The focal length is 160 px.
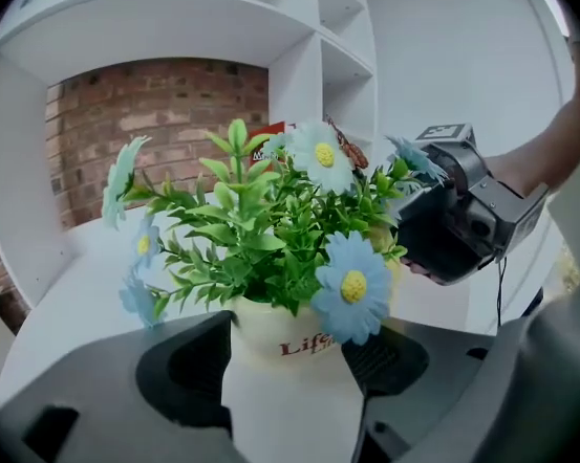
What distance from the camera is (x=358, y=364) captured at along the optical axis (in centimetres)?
6.4

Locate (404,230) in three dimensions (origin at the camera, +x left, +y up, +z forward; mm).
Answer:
(-110, 1, 135)

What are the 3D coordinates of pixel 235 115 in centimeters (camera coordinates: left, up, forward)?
(19.0, 41.0, 47.1)

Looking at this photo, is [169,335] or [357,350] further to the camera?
[357,350]

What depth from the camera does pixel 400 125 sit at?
1.370 feet

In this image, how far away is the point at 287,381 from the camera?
113 mm

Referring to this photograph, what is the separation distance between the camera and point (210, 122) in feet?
1.426

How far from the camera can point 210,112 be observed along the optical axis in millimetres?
421

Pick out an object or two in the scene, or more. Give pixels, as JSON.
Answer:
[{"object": "cream flower pot", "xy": [284, 337]}]

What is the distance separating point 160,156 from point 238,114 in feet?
0.979

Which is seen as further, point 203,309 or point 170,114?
point 170,114

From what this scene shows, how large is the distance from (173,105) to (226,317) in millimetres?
612

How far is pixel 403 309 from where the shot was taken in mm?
174

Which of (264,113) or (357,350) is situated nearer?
(357,350)

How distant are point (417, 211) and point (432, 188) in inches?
1.01

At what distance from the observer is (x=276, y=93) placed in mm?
404

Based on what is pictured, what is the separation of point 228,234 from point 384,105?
2.204ft

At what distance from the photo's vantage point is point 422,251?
0.134m
